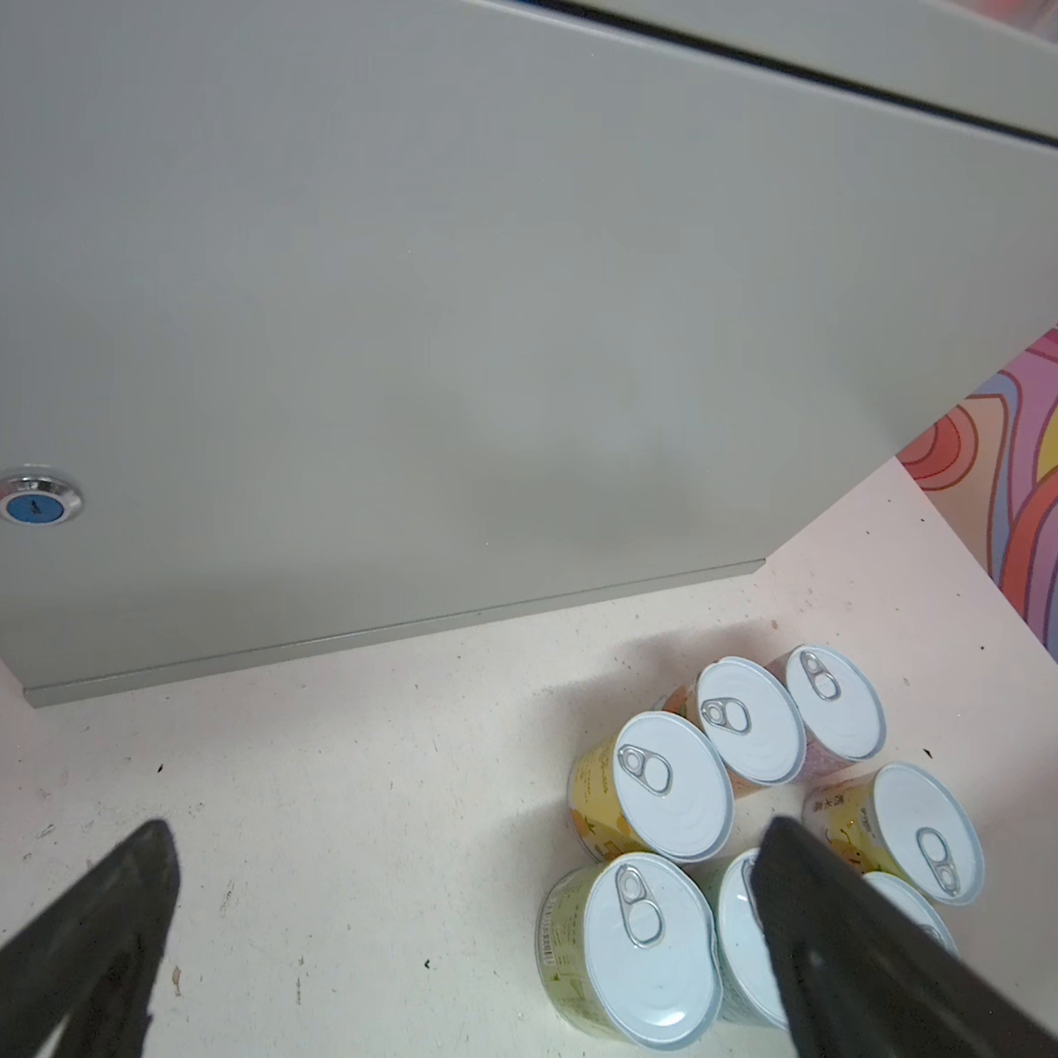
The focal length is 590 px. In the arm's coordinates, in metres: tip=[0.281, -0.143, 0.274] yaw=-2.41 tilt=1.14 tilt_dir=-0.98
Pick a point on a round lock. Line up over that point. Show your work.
Round lock: at (35, 495)
Where the gripper would land: (305, 963)
Gap right in the image: about -0.121 m
Gap up in the image: about 0.110 m
Image right, in the arm's axes = (cos(yaw), sin(yaw)) = (cos(-2.41), sin(-2.41)) = (-0.744, -0.668)
Image up, in the arm's axes = (-sin(yaw), cos(yaw)) = (0.668, -0.744)
Move = gap right * image right + gap up * image up = -0.121 * (-0.744, -0.668) + 0.110 * (0.668, -0.744) = (0.164, -0.001) m
Target = tip + move = (0.281, -0.143) + (0.164, -0.001) = (0.445, -0.144) m
Length of the move = sqrt(0.164^2 + (-0.001)^2) = 0.164 m
Already lined up (within 0.02 m)? 0.164 >= 0.02, so no
